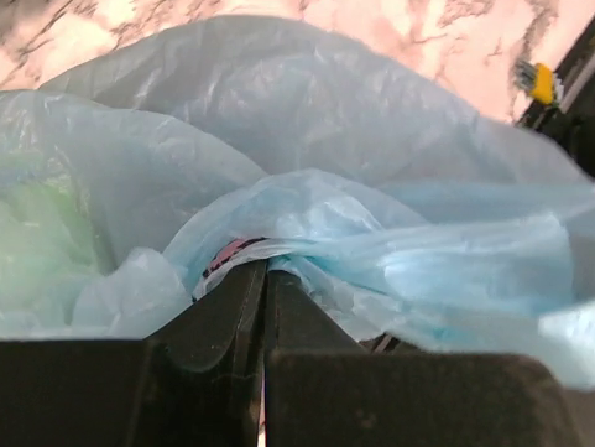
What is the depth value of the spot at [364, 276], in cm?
11.7 cm, roughly.
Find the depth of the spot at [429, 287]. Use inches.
4.5 in from the camera.
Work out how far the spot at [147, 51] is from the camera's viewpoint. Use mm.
Roughly 256 mm from the viewpoint.
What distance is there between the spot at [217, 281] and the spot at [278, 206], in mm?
About 25 mm, straight-line.
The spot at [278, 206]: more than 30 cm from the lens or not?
no
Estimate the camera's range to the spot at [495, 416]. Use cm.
About 3.2 cm from the camera.
